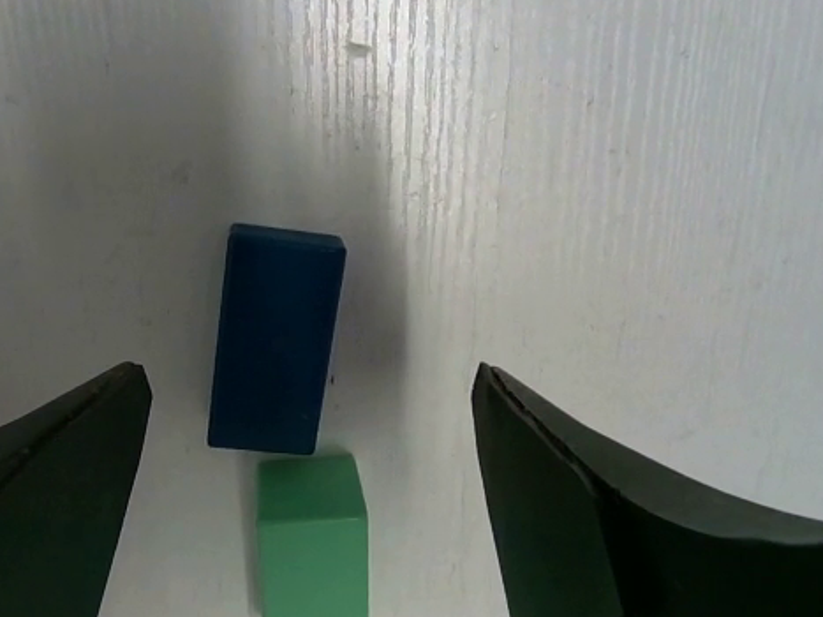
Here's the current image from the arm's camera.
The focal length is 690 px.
If the camera swivels sideways, in which direction, left or right, does the blue block at <281, 289> get centred before it is lost?
Answer:
Left.
If we cropped this photo down to only its right half, would the blue block at <281, 289> still be in it?
Answer:
No.
Compared with the green block at <312, 527>, does the blue block at <281, 289> have more room between it and the photo's bottom edge?
Answer:
Yes.
Calling sorted(objects, key=lambda o: o.y) on pixel coordinates with y pointing down, which is last, the blue block at <281, 289> or the green block at <312, 527>?
Answer:
The green block.
